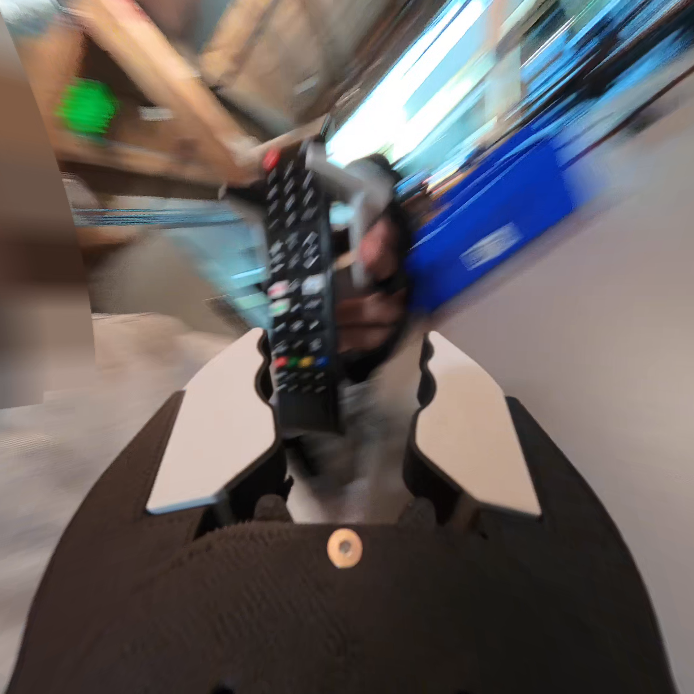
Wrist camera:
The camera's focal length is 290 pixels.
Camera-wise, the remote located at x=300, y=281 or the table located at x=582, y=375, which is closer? The remote is in front.
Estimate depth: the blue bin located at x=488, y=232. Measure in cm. 41.7cm.
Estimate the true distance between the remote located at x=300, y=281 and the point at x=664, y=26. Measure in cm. It's about 323.6cm.
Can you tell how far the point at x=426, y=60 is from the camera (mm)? Its depth is about 4803mm.
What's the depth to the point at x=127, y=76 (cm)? Looks like 265.3cm.
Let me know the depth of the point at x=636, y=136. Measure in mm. The camera is 450mm from the point at x=636, y=136.
